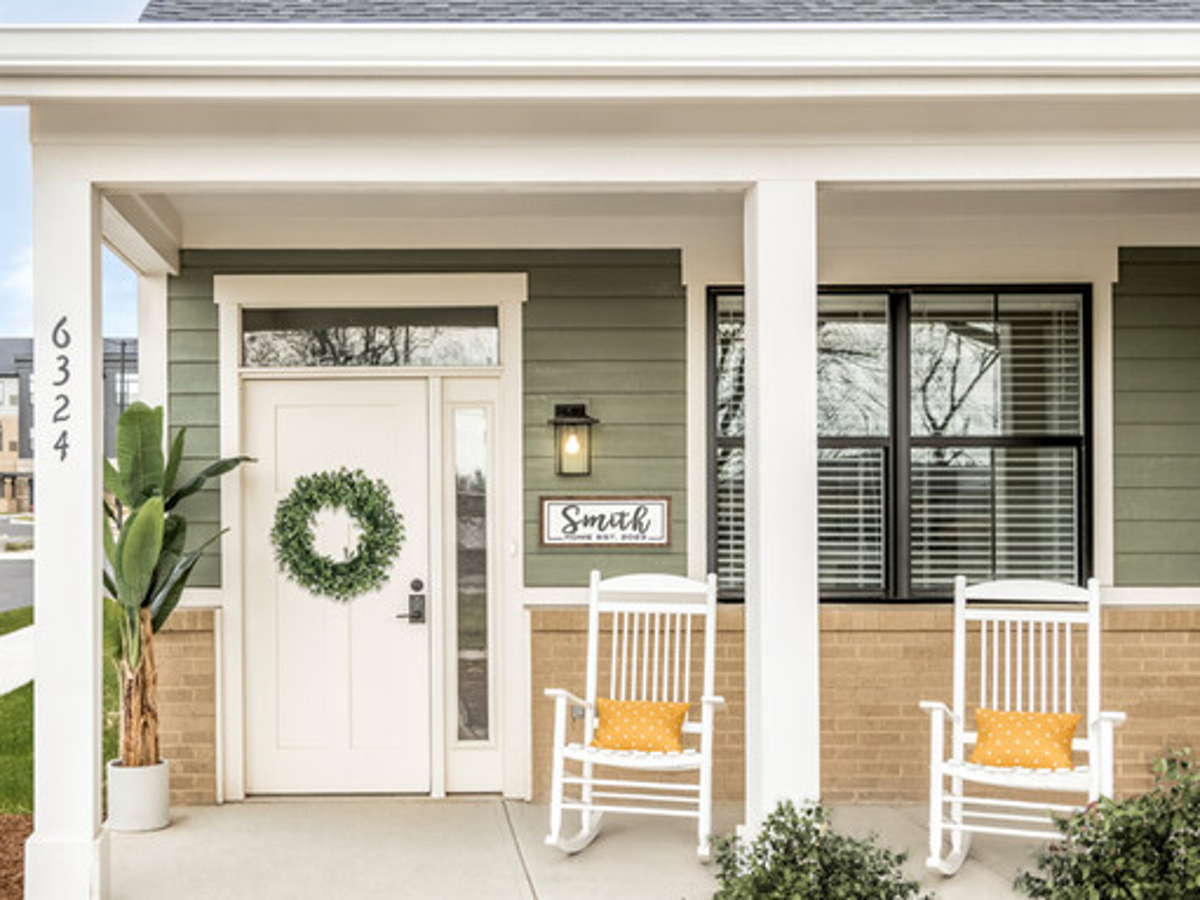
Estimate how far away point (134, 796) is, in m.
4.922
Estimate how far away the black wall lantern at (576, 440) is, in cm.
539.1
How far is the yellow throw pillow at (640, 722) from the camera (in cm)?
465.2
